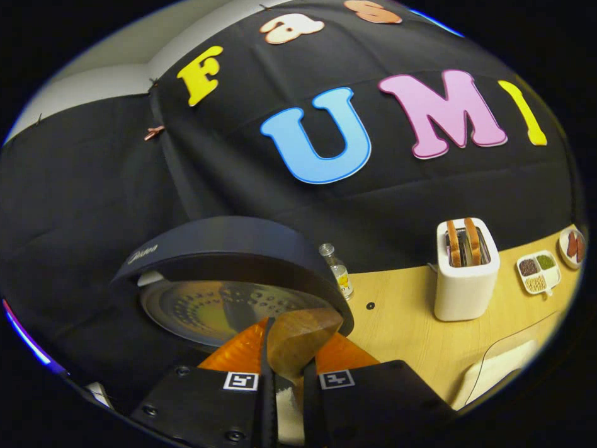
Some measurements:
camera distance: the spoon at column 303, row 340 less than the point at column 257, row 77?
Yes.
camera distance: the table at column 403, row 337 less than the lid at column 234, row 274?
No.
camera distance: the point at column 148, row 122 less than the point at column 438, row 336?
No.
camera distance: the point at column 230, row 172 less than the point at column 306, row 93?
No.
